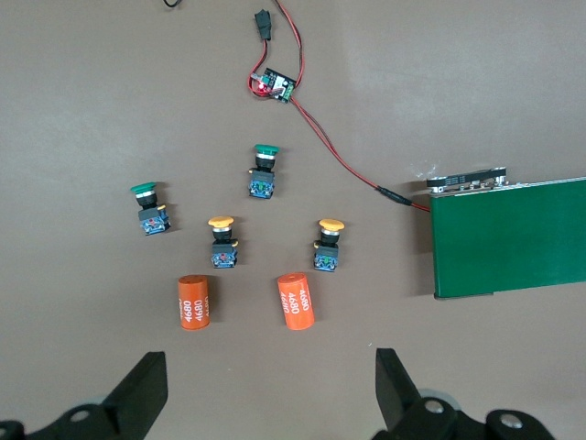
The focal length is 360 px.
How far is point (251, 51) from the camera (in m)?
0.522
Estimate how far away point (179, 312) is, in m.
0.605
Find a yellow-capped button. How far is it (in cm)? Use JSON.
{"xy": [332, 225], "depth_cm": 54.1}
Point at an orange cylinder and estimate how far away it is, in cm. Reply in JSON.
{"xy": [294, 289], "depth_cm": 54.6}
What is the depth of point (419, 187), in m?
0.555
